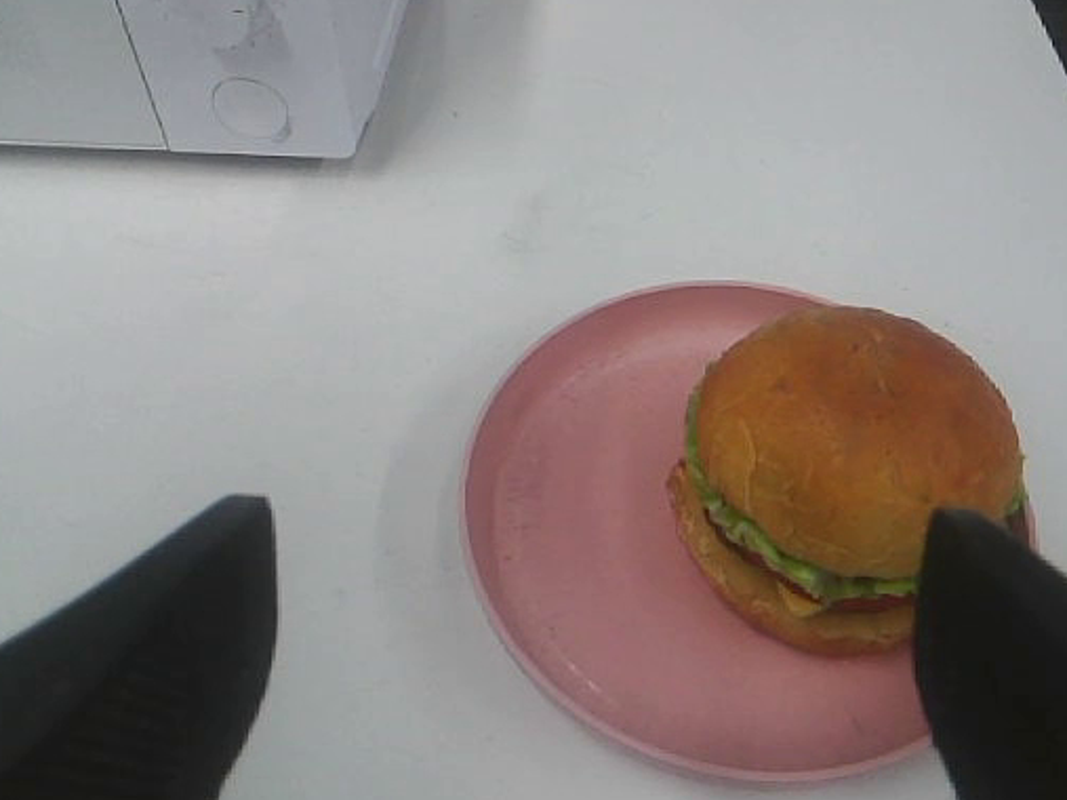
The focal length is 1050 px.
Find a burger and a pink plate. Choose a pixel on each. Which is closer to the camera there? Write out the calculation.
Burger: at (855, 470), depth ≈ 30.9 cm
Pink plate: at (569, 533), depth ≈ 39.2 cm
Compare the depths: 30.9 < 39.2
Closer to the camera: burger
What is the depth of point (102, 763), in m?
0.078
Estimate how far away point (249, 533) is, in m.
0.106
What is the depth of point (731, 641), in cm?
36.5
